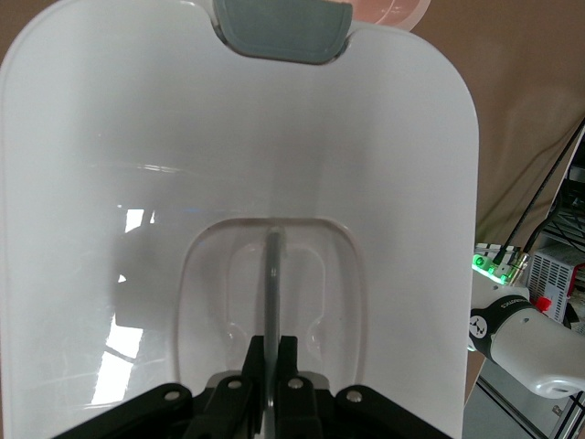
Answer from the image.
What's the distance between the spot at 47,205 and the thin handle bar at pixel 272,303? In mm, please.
~112 millimeters
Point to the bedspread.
not in frame
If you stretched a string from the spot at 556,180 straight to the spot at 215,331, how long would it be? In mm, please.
~813 millimeters
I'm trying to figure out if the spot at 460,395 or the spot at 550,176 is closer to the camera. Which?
the spot at 460,395
